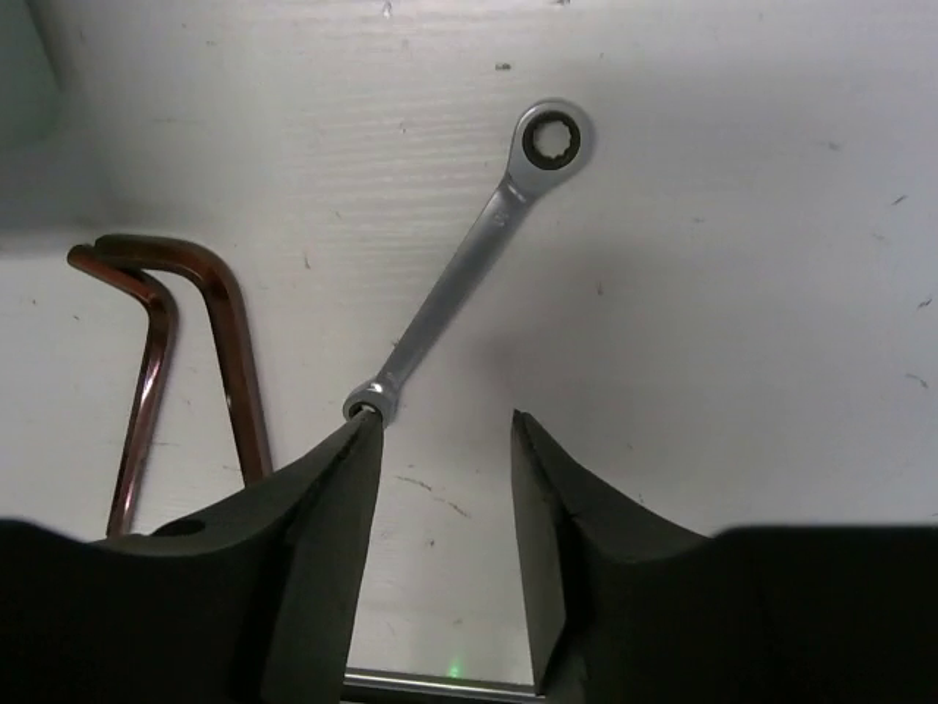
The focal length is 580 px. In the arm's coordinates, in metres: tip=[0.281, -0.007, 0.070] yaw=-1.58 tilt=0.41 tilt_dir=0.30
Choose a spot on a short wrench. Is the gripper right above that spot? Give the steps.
Short wrench: pixel (460, 272)
Where the gripper would land: (474, 325)
Offset right in the picture ≈ -0.004 m
Offset up in the picture ≈ 0.020 m
Picture right, in the arm's axes = (cos(yaw), sin(yaw)) = (cos(-1.58), sin(-1.58)) = (-0.009, -1.000)
Picture up, in the arm's axes = (-sin(yaw), cos(yaw)) = (1.000, -0.009)
Move = offset right × picture right + offset up × picture up = -0.004 × (-0.009, -1.000) + 0.020 × (1.000, -0.009) = (0.020, 0.004) m
New position = tip + move = (0.281, -0.007) + (0.020, 0.004) = (0.301, -0.003) m
Length of the move = √(0.020² + 0.004²) = 0.02040 m
Lined up (within 0.02 m)? 0.02040 ≥ 0.02, so no
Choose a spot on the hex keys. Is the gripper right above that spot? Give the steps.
Hex keys: pixel (235, 345)
Where the gripper would land: (474, 325)
Offset right in the picture ≈ -0.088 m
Offset up in the picture ≈ -0.012 m
Picture right, in the arm's axes = (cos(yaw), sin(yaw)) = (cos(-1.58), sin(-1.58)) = (-0.009, -1.000)
Picture up, in the arm's axes = (-sin(yaw), cos(yaw)) = (1.000, -0.009)
Move = offset right × picture right + offset up × picture up = -0.088 × (-0.009, -1.000) + (-0.012) × (1.000, -0.009) = (-0.011, 0.088) m
New position = tip + move = (0.281, -0.007) + (-0.011, 0.088) = (0.270, 0.081) m
Length of the move = √((-0.011)² + 0.088²) = 0.089 m
Lined up (within 0.02 m)? 0.089 ≥ 0.02, so no
